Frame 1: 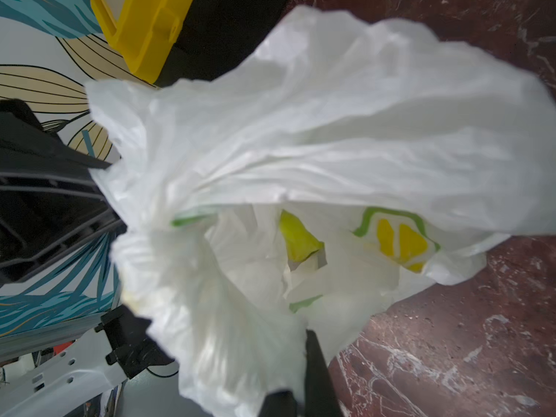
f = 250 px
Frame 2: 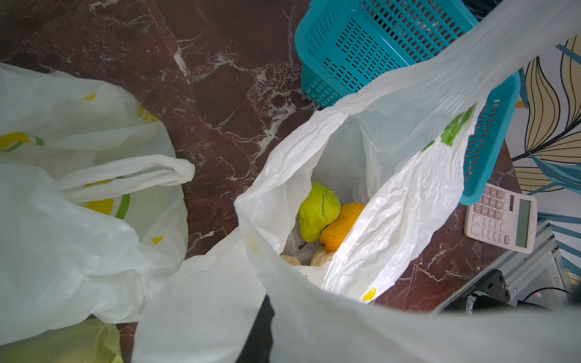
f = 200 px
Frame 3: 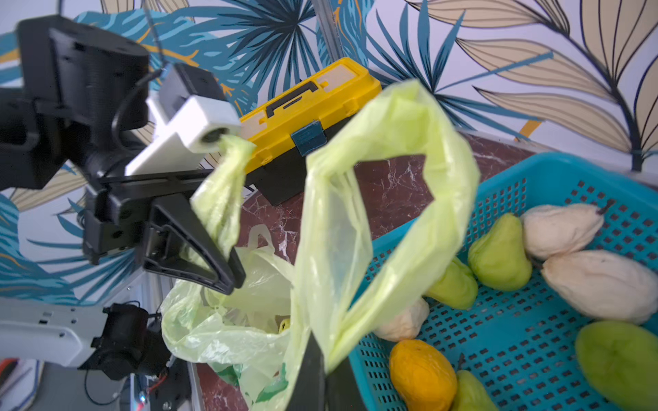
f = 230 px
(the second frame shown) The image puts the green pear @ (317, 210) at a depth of 29.3 cm.
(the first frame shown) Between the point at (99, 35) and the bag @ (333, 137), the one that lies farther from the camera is the point at (99, 35).
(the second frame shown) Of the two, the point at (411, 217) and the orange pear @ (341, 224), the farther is the orange pear @ (341, 224).
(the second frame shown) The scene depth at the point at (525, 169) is 51.6 cm.
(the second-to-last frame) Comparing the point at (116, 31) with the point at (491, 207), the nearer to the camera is the point at (116, 31).
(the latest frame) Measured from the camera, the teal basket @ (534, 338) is 28.5 cm away.
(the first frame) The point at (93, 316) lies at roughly 67.9 cm from the camera.
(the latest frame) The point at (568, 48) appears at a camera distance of 34.2 cm.
